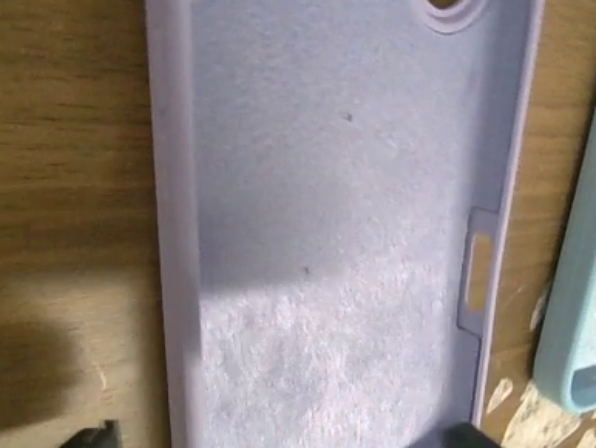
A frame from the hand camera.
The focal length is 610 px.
how about point (252,306), is it farther than 300 millimeters from the camera
True or false?
Answer:
False
the depth at point (581,280) in millimeters? Digits only.
Answer:
160
Estimate, in the real 3D scene, the distance from point (326,414) to point (581,280). In millimeters, please. Digits only.
Answer:
79
i need the depth for point (363,90)
In millimeters, please. Digits only.
Answer:
112
Camera-to-point (20,20) range in millimeters? Digits only.
Answer:
81
Is point (198,133) more in the foreground than point (326,414)? True or false?
Answer:
True
please estimate depth for point (544,410)
In millimeters, please. Digits only.
Answer:
191
